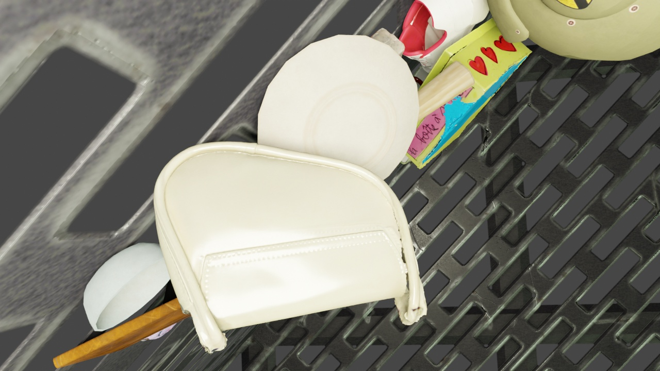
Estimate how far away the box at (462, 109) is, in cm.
70.4
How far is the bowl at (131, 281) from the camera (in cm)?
48.7
